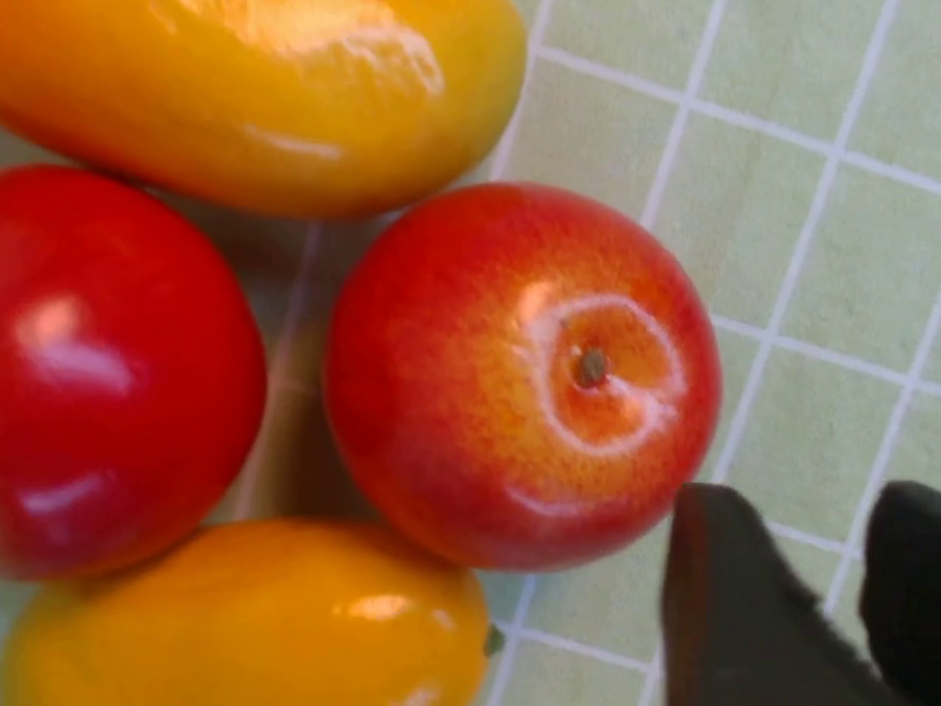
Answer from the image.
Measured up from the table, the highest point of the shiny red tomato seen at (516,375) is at 7 cm.
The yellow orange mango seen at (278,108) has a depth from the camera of 17 cm.
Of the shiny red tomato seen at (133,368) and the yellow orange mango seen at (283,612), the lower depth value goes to the shiny red tomato.
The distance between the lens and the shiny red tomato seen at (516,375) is 16 cm.
